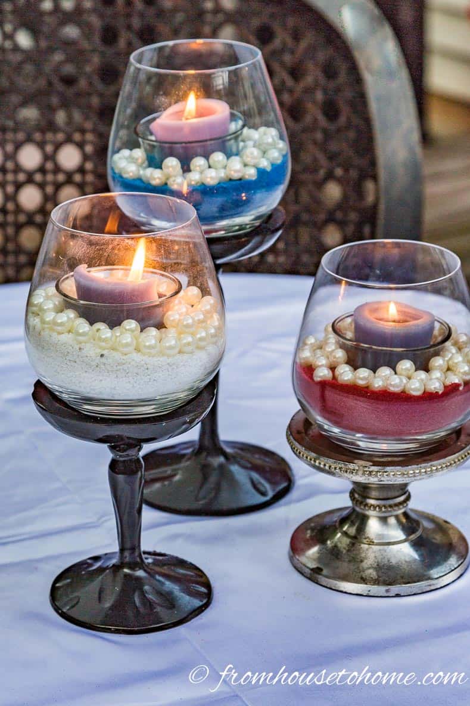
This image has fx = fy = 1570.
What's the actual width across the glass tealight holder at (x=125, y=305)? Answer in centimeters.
10 centimeters
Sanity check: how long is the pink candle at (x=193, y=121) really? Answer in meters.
0.04 meters
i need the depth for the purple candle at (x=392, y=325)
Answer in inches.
29 inches
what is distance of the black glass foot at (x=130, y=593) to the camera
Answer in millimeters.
739 millimeters
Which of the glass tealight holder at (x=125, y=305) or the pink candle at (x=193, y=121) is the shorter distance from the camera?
the glass tealight holder
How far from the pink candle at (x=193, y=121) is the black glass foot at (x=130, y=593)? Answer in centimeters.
25 centimeters
